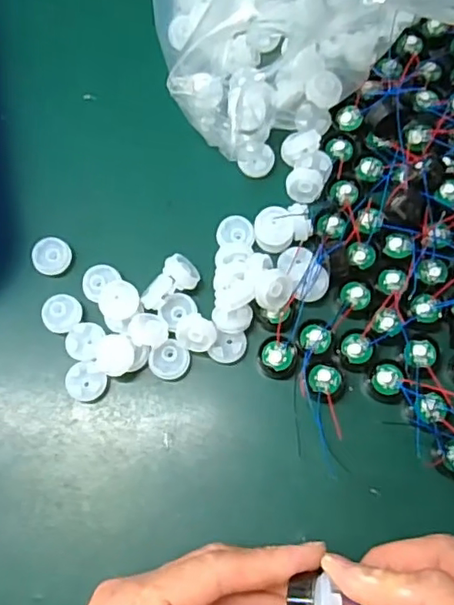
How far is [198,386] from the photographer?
30.7cm

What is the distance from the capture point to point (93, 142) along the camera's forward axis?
0.360m

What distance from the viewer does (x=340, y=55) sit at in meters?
0.351

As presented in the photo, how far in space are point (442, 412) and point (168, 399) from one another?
139 millimetres

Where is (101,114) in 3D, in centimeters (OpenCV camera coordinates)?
(-7.9, -11.8, 36.6)

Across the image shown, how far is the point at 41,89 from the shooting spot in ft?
1.202

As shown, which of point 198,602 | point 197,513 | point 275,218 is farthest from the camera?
point 275,218

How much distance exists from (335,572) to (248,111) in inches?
9.45

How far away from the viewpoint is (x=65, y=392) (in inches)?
12.13

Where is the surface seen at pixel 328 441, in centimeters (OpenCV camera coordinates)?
(5.1, 7.0, 29.2)

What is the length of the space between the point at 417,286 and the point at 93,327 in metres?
0.175

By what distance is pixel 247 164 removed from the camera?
0.342 metres

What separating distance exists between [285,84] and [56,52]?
6.04 inches

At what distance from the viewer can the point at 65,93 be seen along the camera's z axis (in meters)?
0.368

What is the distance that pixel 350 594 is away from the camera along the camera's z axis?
0.217 metres

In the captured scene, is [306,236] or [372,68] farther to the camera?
[372,68]

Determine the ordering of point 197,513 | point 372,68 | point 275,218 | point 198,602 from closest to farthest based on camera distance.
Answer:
point 198,602, point 197,513, point 275,218, point 372,68

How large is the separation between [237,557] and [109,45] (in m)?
0.318

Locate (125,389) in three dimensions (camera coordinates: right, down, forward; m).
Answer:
(-0.054, 0.047, 0.310)

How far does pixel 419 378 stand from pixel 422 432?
2.7cm

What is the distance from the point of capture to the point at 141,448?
0.297 m

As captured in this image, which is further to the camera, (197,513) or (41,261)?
(41,261)

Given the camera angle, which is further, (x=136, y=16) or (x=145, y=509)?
(x=136, y=16)
